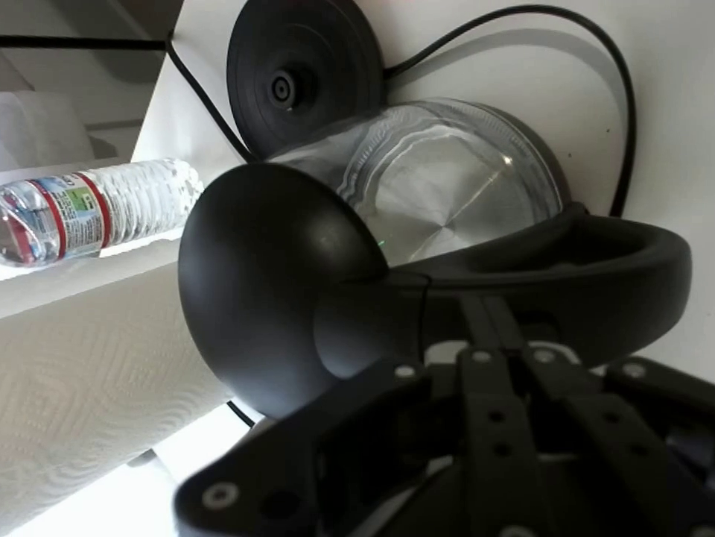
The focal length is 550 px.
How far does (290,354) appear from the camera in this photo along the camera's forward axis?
205 millimetres

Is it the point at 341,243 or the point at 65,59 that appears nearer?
the point at 341,243

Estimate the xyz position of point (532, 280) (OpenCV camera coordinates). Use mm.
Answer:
(56, 4, 173)

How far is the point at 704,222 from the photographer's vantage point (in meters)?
0.290

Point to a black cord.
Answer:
[631, 142]

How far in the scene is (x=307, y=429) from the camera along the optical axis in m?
0.101

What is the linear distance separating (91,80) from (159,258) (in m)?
1.302

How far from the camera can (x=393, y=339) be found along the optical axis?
0.581 feet

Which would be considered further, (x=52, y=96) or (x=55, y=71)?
(x=55, y=71)

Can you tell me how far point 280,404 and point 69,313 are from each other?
0.236 m

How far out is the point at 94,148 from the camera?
3.817 feet

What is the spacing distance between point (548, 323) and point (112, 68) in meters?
1.751

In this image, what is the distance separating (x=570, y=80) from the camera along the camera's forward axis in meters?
0.312

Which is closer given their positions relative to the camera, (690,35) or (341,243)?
(341,243)

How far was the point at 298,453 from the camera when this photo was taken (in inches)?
3.73

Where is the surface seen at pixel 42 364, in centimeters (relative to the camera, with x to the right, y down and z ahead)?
(-19.3, 5.9, 34.6)

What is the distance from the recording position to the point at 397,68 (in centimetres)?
37.4

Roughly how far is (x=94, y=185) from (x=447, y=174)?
32.6cm
